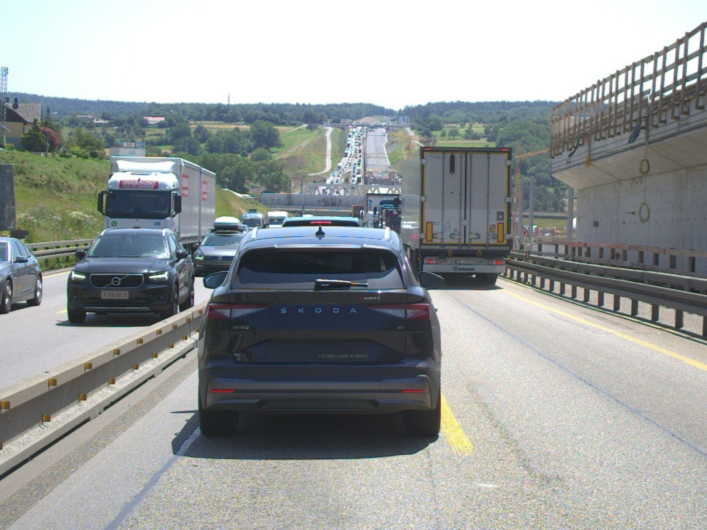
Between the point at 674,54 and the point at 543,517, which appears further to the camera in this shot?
the point at 674,54

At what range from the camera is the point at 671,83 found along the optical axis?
134 feet

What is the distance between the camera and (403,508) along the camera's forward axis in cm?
871

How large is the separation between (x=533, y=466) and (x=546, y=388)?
536 cm

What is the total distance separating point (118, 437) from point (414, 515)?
12.7 feet

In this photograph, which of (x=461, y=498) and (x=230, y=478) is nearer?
(x=461, y=498)

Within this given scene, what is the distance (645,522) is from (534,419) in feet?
15.5

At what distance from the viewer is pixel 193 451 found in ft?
36.4

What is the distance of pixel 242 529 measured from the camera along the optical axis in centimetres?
793

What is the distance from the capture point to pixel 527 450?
1105cm

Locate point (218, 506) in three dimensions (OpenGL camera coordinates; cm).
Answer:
(-77, -137, -869)

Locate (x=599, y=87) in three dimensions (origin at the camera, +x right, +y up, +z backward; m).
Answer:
(8.54, 6.14, -52.60)

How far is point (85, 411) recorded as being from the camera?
39.6 ft

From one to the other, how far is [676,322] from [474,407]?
1417 cm

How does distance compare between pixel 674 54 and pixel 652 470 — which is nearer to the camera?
pixel 652 470

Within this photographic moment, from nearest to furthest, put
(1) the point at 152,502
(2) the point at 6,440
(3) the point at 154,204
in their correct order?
(1) the point at 152,502 < (2) the point at 6,440 < (3) the point at 154,204

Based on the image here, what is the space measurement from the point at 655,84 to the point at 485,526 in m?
35.6

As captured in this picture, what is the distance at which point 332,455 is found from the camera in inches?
421

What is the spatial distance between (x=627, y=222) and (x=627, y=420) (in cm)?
4145

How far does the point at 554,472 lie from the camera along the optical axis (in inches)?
393

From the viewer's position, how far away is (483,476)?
978 centimetres

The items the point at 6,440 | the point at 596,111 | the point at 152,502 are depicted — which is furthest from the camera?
the point at 596,111

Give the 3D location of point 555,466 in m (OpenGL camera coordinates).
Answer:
(1.37, -1.35, -10.21)
